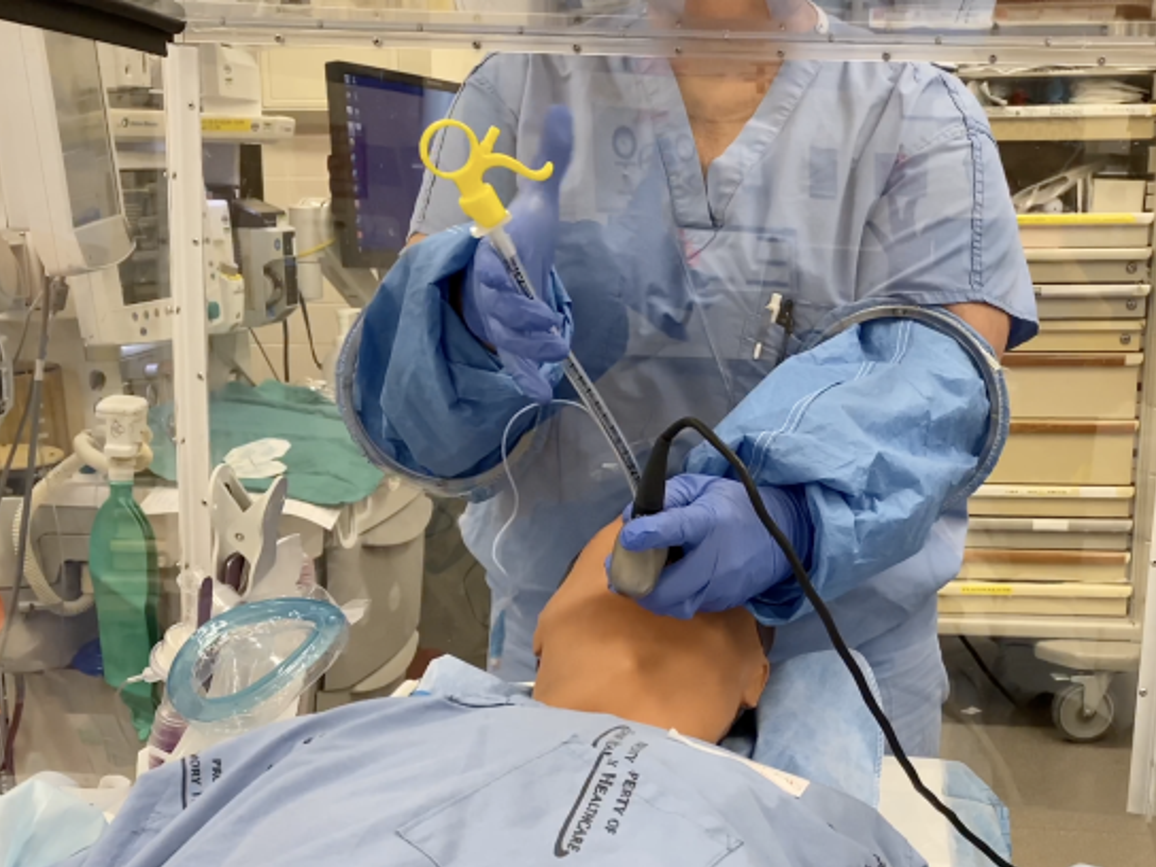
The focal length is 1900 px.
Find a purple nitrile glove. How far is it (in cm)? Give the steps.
Location: (536, 247)
Opposite edges: (519, 387), (553, 107)
Size in pixels = √((553 - 519)² + (387 - 107)²) = 282 px
Actual size ≈ 22.0 cm
Depth = focal length · actual size / size in pixels = 1900 · 22.0 / 282 = 148.2 cm
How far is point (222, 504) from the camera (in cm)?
183.1
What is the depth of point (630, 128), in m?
1.631
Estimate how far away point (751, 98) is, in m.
1.618
